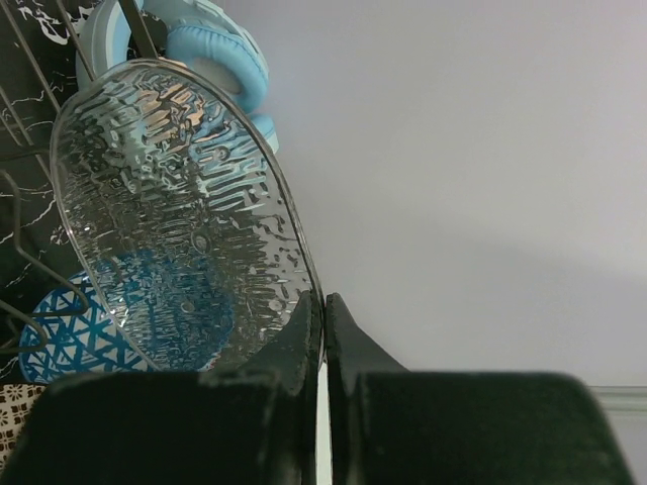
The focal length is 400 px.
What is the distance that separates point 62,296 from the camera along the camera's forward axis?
24.8 cm

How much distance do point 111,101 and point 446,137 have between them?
1.273 feet

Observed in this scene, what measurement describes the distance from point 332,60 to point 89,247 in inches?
14.29

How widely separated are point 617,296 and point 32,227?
0.625 m

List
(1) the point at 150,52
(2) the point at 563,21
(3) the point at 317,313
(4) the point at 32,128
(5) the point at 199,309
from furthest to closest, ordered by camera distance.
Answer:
(2) the point at 563,21 > (4) the point at 32,128 > (1) the point at 150,52 > (5) the point at 199,309 > (3) the point at 317,313

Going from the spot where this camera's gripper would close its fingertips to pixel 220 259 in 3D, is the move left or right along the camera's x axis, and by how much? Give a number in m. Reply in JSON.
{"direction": "left", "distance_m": 0.043}

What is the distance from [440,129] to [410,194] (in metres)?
0.088

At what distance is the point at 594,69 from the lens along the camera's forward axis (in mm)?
391

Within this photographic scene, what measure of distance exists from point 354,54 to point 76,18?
267mm

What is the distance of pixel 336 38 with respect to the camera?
44.0cm

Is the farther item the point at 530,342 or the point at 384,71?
the point at 530,342

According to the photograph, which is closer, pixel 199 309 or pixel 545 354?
pixel 199 309

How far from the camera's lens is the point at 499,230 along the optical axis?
19.68 inches

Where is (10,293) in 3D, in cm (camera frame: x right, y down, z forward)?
(-20.3, 3.0, 25.1)

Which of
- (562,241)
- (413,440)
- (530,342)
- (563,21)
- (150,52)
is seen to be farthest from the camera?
(530,342)

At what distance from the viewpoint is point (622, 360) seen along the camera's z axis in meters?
0.547

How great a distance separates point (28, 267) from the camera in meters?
0.264

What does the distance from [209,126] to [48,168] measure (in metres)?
0.205

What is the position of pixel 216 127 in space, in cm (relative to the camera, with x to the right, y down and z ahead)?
(-4.0, -4.3, 14.3)

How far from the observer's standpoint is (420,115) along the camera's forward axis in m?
0.457

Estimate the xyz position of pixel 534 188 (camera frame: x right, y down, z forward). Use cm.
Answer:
(24.3, -6.9, 46.3)

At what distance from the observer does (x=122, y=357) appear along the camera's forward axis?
23.3 centimetres

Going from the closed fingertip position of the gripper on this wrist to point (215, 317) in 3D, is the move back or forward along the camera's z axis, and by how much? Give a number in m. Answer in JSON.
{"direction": "forward", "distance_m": 0.030}

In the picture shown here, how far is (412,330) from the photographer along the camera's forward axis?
24.31 inches

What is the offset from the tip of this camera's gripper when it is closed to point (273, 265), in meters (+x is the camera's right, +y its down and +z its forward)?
(-0.020, -0.012, 0.008)

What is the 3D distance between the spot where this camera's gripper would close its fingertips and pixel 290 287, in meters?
0.015

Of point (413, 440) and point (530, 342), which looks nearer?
point (413, 440)
